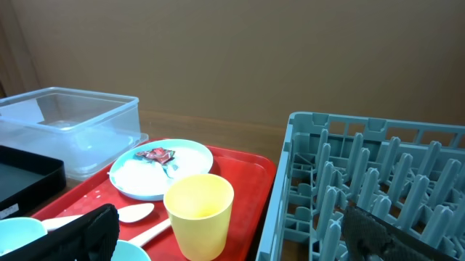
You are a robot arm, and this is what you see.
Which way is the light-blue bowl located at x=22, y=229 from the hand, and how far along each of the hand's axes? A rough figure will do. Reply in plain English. To get to the light-blue bowl located at x=22, y=229: 0.25 m left, 0.15 m down and 0.13 m forward.
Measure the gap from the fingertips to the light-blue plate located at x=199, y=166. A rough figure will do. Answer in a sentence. It measures 0.36 m.
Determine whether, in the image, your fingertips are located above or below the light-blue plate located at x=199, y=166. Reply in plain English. The fingertips appear below the light-blue plate located at x=199, y=166 in the image.
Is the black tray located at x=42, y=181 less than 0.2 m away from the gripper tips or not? Nope
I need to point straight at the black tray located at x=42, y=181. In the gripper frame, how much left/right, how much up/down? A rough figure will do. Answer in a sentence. To center the black tray located at x=42, y=181 on the tool axis, the gripper moves 0.30 m left and 0.15 m down.
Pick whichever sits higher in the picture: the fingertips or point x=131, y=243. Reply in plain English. In the picture, the fingertips appear higher than point x=131, y=243.
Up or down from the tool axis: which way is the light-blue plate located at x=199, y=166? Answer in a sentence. In the tool frame, the vertical direction toward the light-blue plate located at x=199, y=166 is down.
